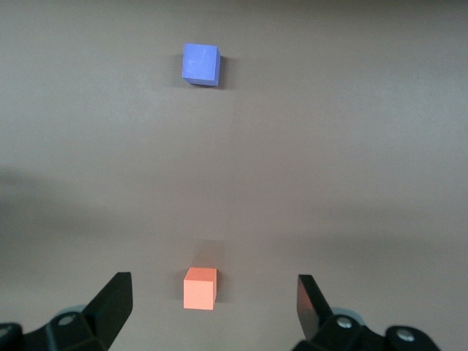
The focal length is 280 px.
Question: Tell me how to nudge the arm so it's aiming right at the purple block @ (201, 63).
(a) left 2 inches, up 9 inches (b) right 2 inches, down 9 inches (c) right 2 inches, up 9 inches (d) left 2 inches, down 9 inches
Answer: a

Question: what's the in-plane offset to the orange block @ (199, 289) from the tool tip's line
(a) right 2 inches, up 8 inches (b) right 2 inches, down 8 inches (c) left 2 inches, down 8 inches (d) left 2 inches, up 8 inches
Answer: c

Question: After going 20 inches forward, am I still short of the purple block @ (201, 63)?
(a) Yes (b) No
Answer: b

